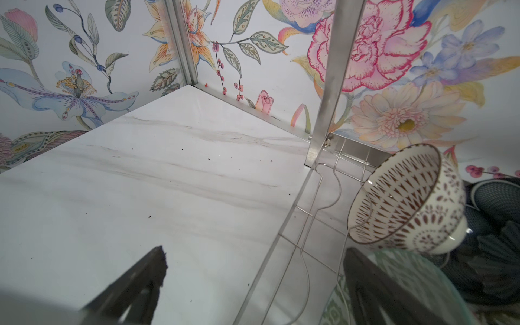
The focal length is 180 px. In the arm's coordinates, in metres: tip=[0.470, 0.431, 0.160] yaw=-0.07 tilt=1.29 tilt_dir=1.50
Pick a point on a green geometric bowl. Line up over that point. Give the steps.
Green geometric bowl: pixel (405, 270)
Where the gripper would land: (251, 310)
Error right in the picture ≈ 0.113 m
Error up in the picture ≈ 0.007 m
Picture right, in the arm's axes = (cos(yaw), sin(yaw)) = (cos(-0.07), sin(-0.07)) = (0.998, -0.070)
Picture up, in the arm's axes = (-sin(yaw), cos(yaw)) = (0.070, 0.998)
Move = error right × picture right + error up × picture up = 0.113 × (0.998, -0.070) + 0.007 × (0.070, 0.998) = (0.113, -0.001) m
Goal = tip + move = (0.470, 0.431) + (0.113, -0.001) = (0.583, 0.430) m
Length of the move = √(0.113² + (-0.001)²) = 0.113 m
Lined up to begin with (within 0.02 m)? 0.113 ≥ 0.02, so no
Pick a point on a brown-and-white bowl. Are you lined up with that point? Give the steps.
Brown-and-white bowl: pixel (405, 197)
Where the gripper would land: (251, 310)
Error right in the picture ≈ 0.185 m
Error up in the picture ≈ 0.090 m
Picture right, in the arm's axes = (cos(yaw), sin(yaw)) = (cos(-0.07), sin(-0.07)) = (0.998, -0.070)
Picture up, in the arm's axes = (-sin(yaw), cos(yaw)) = (0.070, 0.998)
Move = error right × picture right + error up × picture up = 0.185 × (0.998, -0.070) + 0.090 × (0.070, 0.998) = (0.191, 0.077) m
Goal = tip + move = (0.470, 0.431) + (0.191, 0.077) = (0.661, 0.508) m
Length of the move = √(0.191² + 0.077²) = 0.206 m
Lined up (within 0.02 m)? 0.206 ≥ 0.02, so no
